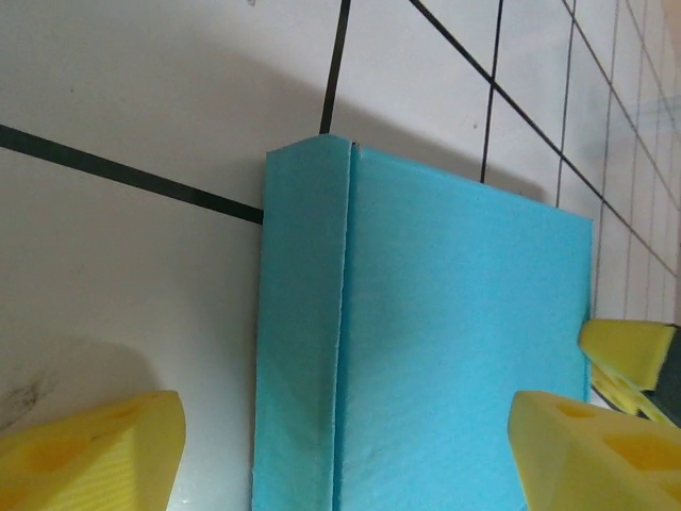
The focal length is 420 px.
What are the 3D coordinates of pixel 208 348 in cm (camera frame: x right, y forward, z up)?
(-3.3, 10.5, -2.3)

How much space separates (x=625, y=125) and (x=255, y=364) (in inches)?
16.91

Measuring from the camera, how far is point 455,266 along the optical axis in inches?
5.09

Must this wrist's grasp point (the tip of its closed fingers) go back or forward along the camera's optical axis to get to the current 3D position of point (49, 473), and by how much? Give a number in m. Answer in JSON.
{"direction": "back", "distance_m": 0.033}

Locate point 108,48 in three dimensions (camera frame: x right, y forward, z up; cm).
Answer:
(-4.9, 8.8, 4.4)

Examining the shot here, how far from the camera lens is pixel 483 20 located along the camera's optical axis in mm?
200

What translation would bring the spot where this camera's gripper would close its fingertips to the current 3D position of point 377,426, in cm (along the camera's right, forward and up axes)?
(0.8, 1.1, -0.8)

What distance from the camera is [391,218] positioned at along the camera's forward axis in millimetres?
104

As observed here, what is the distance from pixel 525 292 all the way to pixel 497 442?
5.9cm

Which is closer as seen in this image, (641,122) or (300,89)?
(300,89)

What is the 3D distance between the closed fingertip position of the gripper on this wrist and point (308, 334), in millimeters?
19

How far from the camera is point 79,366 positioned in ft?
0.28

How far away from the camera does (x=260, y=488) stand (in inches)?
4.40

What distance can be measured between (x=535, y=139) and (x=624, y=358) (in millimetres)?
127

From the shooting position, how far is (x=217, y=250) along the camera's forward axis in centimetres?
10.6

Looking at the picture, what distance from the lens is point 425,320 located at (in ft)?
0.39

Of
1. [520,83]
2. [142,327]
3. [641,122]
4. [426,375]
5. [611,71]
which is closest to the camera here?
[142,327]

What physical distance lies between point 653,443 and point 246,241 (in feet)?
0.31

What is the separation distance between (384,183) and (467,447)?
9.4 cm

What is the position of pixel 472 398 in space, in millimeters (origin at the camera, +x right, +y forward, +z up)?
(45, 141, -47)

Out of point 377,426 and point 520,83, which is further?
point 520,83

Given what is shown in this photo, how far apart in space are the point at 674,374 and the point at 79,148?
0.25 metres

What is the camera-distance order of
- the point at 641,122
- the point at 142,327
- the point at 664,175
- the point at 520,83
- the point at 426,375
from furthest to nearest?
the point at 664,175, the point at 641,122, the point at 520,83, the point at 426,375, the point at 142,327

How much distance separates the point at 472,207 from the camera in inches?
5.30

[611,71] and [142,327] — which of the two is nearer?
[142,327]

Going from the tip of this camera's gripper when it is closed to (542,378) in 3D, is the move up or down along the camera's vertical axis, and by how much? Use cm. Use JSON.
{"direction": "down", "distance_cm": 2.0}

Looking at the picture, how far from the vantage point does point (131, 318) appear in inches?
3.64
